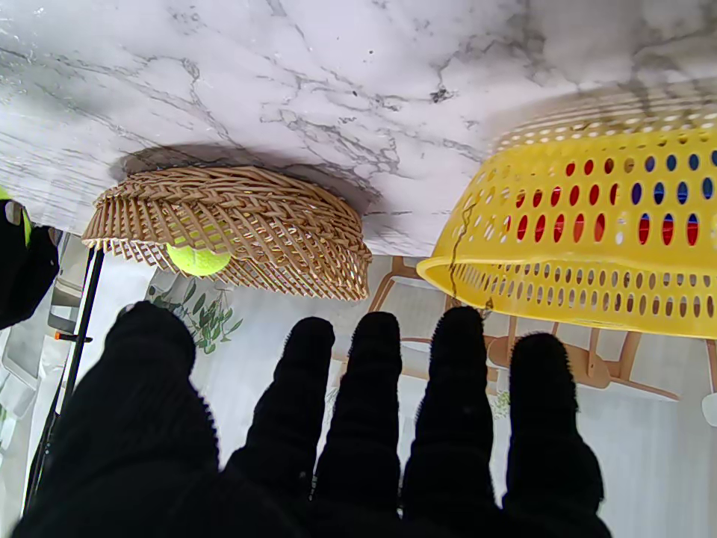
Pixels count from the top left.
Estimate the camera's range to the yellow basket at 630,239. 5.8 inches.
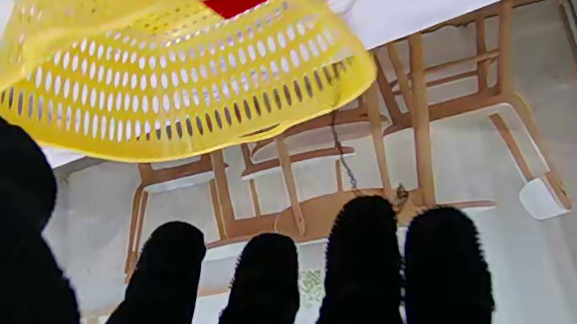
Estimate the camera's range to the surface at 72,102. 11.2 inches.
